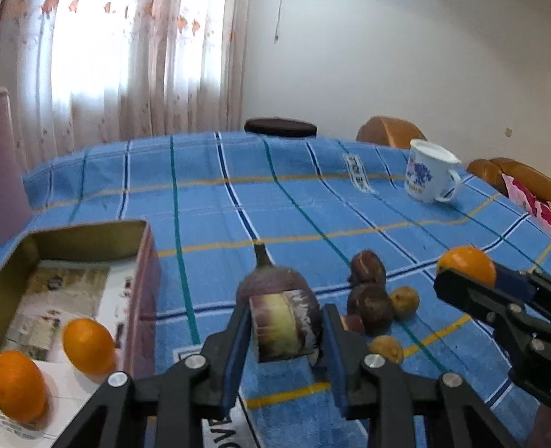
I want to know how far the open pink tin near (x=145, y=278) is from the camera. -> ~16.1 centimeters
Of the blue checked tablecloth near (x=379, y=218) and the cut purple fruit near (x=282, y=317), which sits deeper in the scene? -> The blue checked tablecloth
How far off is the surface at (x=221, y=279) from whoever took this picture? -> ~21.6 centimeters
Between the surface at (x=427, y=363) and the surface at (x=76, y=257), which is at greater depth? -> The surface at (x=76, y=257)
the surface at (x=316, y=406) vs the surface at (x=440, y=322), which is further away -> The surface at (x=440, y=322)
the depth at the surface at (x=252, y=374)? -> ~14.3 centimeters
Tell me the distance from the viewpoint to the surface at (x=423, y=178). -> ~41.4 centimeters
